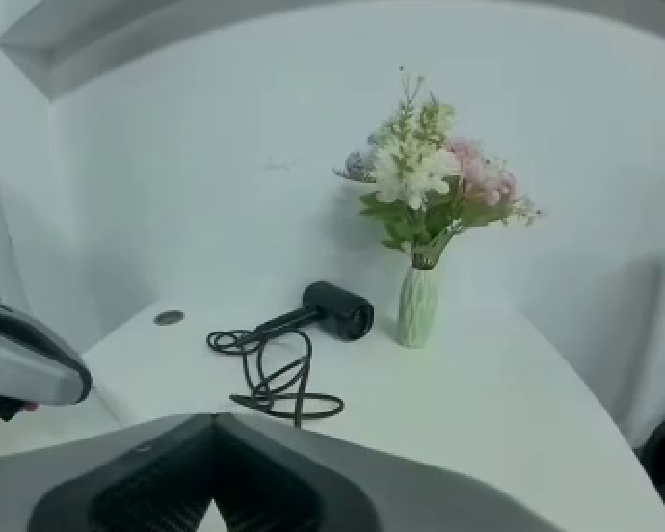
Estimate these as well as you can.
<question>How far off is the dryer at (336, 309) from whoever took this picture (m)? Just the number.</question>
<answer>0.489</answer>
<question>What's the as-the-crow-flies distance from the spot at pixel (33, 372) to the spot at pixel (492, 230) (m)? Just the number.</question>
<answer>0.667</answer>
